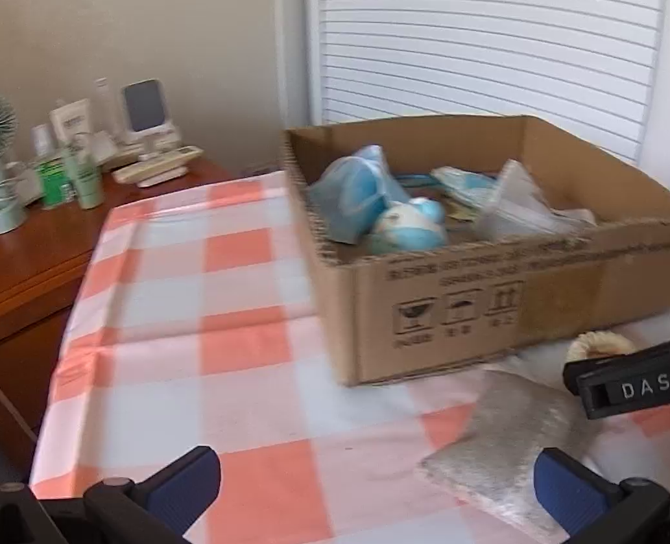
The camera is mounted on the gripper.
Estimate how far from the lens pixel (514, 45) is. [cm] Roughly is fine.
It's 59 cm away.
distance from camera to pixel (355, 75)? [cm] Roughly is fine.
Its depth is about 89 cm.
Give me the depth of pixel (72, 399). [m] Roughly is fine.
Estimated at 0.25 m.
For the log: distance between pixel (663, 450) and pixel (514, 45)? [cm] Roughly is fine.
About 57 cm.
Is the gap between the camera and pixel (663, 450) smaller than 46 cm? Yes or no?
Yes
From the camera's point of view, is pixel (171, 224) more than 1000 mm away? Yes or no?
No
